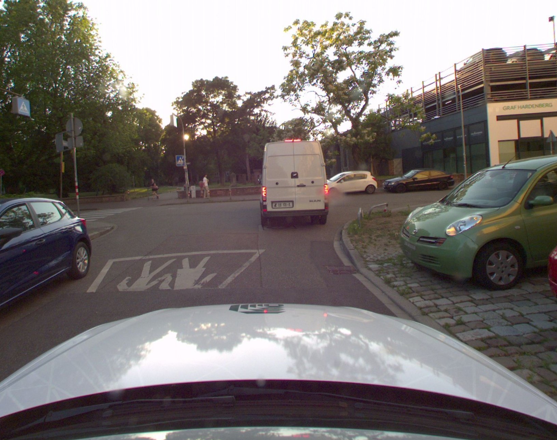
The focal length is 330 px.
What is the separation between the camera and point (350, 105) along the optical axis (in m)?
24.2

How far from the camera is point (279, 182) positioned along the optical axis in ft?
31.2

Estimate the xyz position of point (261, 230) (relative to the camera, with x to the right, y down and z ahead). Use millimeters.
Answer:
(-553, 295, 9690)

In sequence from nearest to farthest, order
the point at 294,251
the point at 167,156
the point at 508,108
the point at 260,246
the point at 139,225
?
the point at 294,251 → the point at 260,246 → the point at 139,225 → the point at 508,108 → the point at 167,156

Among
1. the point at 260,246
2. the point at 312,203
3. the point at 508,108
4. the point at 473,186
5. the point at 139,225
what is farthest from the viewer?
the point at 508,108

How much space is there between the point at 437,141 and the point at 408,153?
5.82 meters

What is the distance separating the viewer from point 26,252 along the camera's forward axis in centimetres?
396

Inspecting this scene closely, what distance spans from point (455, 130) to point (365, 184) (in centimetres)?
1278

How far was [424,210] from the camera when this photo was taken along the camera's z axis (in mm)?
5586

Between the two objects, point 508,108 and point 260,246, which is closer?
point 260,246

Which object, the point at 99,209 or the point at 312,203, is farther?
the point at 99,209

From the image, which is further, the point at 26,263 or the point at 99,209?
the point at 99,209

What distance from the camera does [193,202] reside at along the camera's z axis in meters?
22.6

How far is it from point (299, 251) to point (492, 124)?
969 inches

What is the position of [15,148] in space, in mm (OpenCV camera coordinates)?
(-22730, -5998, 26255)

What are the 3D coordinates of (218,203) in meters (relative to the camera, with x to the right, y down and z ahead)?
(-3.91, -1.04, 20.84)

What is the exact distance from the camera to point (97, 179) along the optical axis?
2660 cm

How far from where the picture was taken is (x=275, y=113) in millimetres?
60369

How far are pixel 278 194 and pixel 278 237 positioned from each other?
1.43 meters

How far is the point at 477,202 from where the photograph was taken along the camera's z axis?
500cm

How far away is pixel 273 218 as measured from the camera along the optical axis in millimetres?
10460

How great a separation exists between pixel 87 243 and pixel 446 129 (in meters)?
31.5

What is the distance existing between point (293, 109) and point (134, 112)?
1718cm
